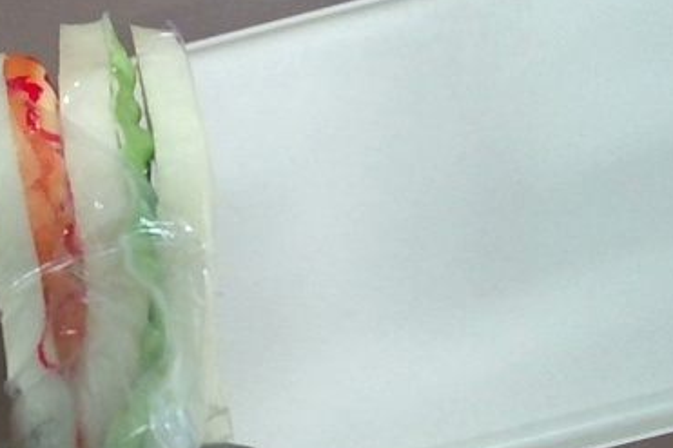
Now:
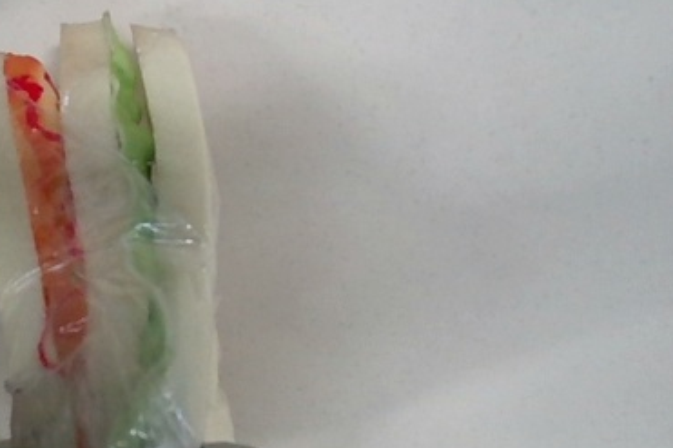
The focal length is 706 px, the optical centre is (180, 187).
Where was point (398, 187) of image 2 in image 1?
[431, 245]
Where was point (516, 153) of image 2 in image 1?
[493, 226]
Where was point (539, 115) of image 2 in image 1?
[505, 206]
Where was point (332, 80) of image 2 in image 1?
[396, 186]
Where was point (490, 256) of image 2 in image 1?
[482, 284]
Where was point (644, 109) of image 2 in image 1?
[559, 203]
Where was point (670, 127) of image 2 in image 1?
[573, 213]
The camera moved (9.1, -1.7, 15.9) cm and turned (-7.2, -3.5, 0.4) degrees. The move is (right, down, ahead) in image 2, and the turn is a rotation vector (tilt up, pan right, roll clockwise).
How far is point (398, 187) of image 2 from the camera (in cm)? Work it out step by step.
In image 1: (431, 245)
Lens distortion: small
Without the rotation = (431, 245) rotated by (7.2, 3.5, -0.4) degrees = (480, 154)
Shift in x = 480 − 398 = 82 px
Pixels from centre = 480 − 180 = 300 px
Depth = (focal length × move right − pixels from centre × move ahead) / shift = (706 × 9.1 − 300 × 15.9) / 82 = (6424.6 − 4770) / 82 = 1654.6 / 82 = 20.2 cm
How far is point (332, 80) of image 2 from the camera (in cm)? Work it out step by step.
In image 1: (396, 186)
Lens distortion: small
Without the rotation = (396, 186) rotated by (7.2, 3.5, -0.4) degrees = (446, 94)
Shift in x = 446 − 332 = 114 px
Pixels from centre = 446 − 180 = 266 px
Depth = (focal length × move right − pixels from centre × move ahead) / shift = (706 × 9.1 − 266 × 15.9) / 114 = (6424.6 − 4229.4) / 114 = 2195.2 / 114 = 19.3 cm
